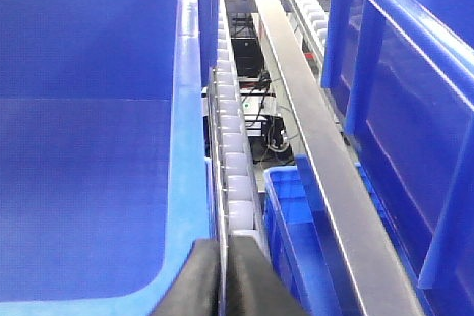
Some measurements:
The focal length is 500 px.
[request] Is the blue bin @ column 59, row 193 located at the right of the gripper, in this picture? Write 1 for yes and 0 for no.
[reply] 0
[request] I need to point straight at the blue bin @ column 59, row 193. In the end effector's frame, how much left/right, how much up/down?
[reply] It's 13.8 centimetres left and 12.6 centimetres down in the gripper's frame.
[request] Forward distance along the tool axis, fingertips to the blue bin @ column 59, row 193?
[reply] About 28.8 centimetres along the axis.
